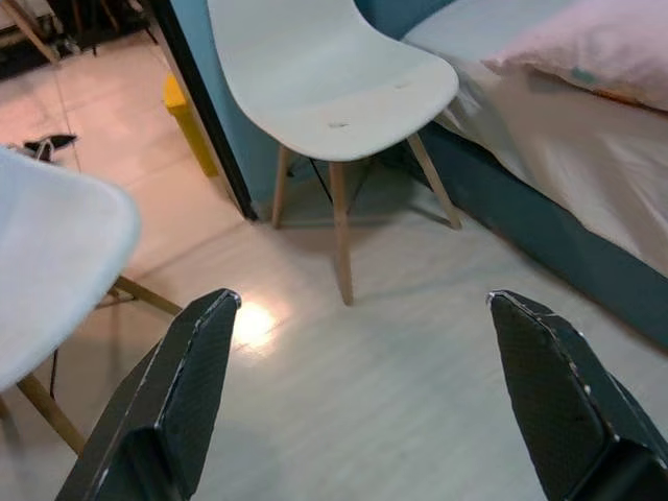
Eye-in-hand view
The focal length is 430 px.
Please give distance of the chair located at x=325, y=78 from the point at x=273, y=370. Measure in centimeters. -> Around 62.4 cm
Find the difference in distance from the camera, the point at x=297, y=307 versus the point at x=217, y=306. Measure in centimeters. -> Around 88.9 cm
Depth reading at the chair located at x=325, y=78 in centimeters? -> Around 89.2 cm
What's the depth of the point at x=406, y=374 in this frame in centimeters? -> Around 84.8 cm
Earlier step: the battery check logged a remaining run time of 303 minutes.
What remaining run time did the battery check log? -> It logged a remaining run time of 303 minutes.
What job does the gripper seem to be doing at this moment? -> No clear task is visible, as the open gripper is holding nothing and is simply facing the room.
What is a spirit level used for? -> A spirit level is used to check whether a surface is perfectly horizontal or vertical.
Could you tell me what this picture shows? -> Between two dark gripper fingers, the view shows a shiny pale floor with white wooden-legged chairs, a yellow object by a doorway-like edge, and a cushioned or bed-like surface with a pillow.
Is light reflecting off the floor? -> Yes, there is a bright glow reflecting off the shiny floor.
